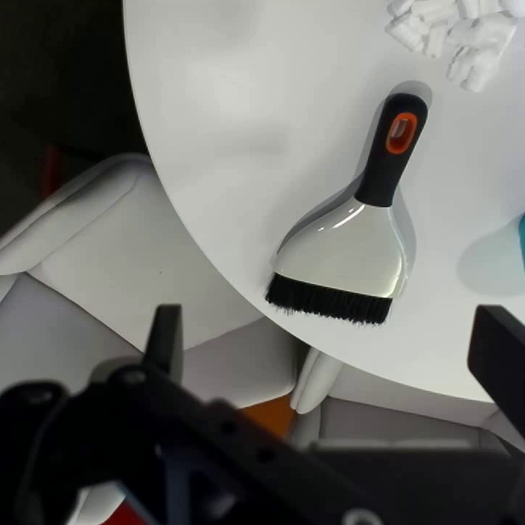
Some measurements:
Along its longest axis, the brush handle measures 10.2 centimetres.
